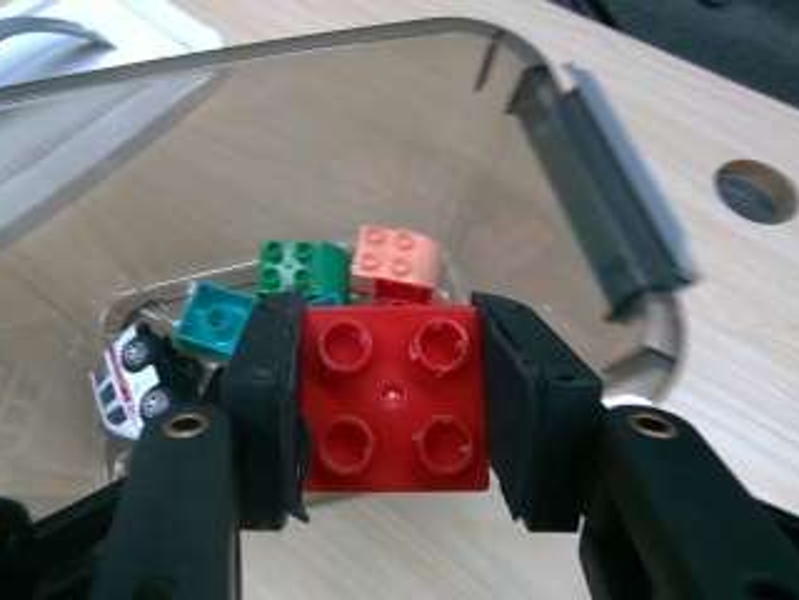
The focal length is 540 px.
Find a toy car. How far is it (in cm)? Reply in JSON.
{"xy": [146, 381], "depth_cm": 23.4}
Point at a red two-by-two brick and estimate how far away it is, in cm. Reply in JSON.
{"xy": [390, 356], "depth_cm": 9.6}
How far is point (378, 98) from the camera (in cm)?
23.7
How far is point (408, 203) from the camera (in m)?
0.306
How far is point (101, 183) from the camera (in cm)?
23.8
